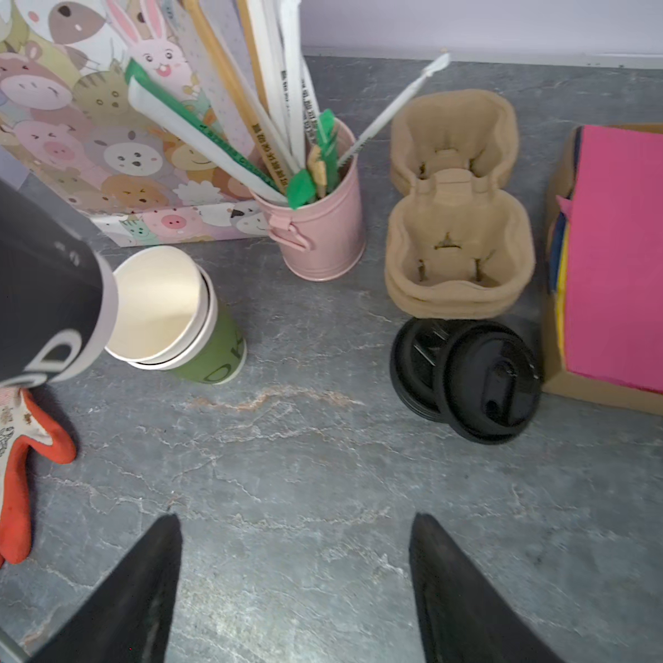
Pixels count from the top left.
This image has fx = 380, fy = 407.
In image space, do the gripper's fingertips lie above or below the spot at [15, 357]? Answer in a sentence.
In the picture, the gripper's fingertips are below the spot at [15, 357].

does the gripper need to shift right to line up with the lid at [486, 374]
yes

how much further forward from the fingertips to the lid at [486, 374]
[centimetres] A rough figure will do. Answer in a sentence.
For the fingertips to be even with the lid at [486, 374], the arm must advance 18 centimetres.

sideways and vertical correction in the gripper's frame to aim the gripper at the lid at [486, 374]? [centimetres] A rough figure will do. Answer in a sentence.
The sideways and vertical offset from the gripper's axis to the lid at [486, 374] is 15 centimetres to the right and 7 centimetres down.

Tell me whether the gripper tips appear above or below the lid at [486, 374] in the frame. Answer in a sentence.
In the frame, the gripper tips are below the lid at [486, 374].

